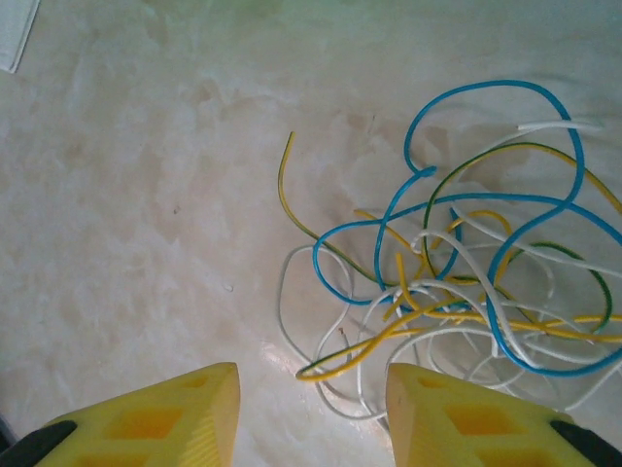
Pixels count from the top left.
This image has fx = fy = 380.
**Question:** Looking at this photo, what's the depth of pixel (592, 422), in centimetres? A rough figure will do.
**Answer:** about 12 cm

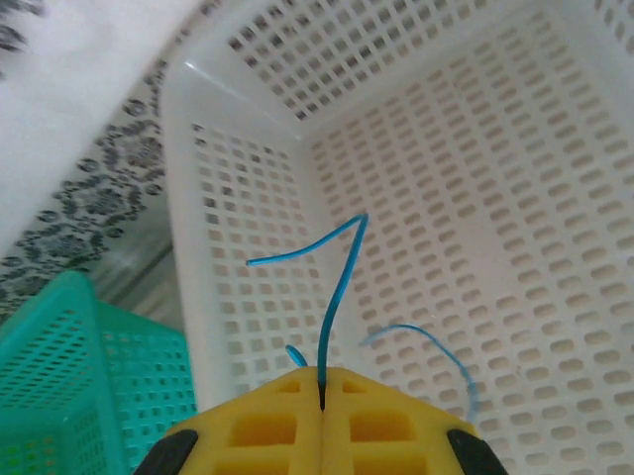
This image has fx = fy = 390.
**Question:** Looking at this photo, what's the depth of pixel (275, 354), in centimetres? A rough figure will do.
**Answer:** about 21 cm

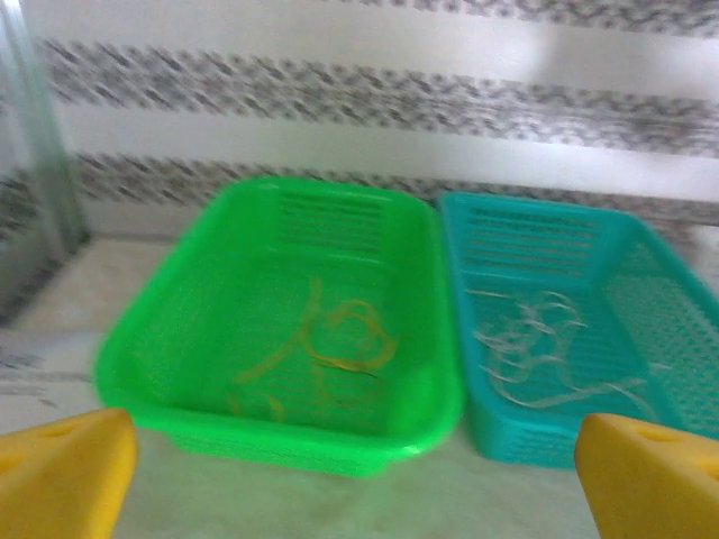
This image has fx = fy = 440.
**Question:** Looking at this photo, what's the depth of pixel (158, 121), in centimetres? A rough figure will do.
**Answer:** about 55 cm

